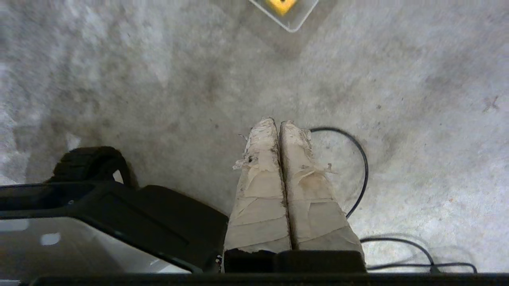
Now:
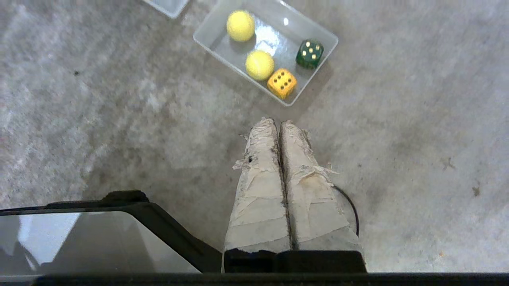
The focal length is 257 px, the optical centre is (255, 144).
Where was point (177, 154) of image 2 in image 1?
[143, 96]
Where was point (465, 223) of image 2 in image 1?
[487, 170]
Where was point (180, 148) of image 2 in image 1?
[146, 88]
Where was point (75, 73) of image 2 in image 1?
out of view
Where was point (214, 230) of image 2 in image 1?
[203, 182]
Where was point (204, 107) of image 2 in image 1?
[169, 28]
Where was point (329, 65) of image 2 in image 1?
out of view
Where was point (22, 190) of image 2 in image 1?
out of view
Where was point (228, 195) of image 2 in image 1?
[214, 144]
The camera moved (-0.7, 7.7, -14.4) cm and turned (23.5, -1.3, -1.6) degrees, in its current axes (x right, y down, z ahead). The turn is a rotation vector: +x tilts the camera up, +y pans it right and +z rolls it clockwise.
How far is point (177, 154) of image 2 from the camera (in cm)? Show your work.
Same point in image 1: (143, 96)
Lens distortion: small
Without the rotation = (143, 96) rotated by (-23.5, 1.3, 1.6) degrees = (149, 200)
Disparity in y = 200 − 154 = 46 px
Pixels from centre = 200 − 144 = 56 px
Depth = (focal length × move down − pixels from centre × move ahead) ÷ disparity = (257 × 7.7 − 56 × (-14.4)) ÷ 46 = (1978.9 − (-806.4)) ÷ 46 = 2785.3 ÷ 46 = 60.6 cm
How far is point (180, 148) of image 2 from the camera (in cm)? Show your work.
Same point in image 1: (146, 88)
Lens distortion: small
Without the rotation = (146, 88) rotated by (-23.5, 1.3, 1.6) degrees = (154, 192)
Disparity in y = 192 − 148 = 44 px
Pixels from centre = 192 − 144 = 48 px
Depth = (focal length × move down − pixels from centre × move ahead) ÷ disparity = (257 × 7.7 − 48 × (-14.4)) ÷ 44 = (1978.9 − (-691.2)) ÷ 44 = 2670.1 ÷ 44 = 60.7 cm
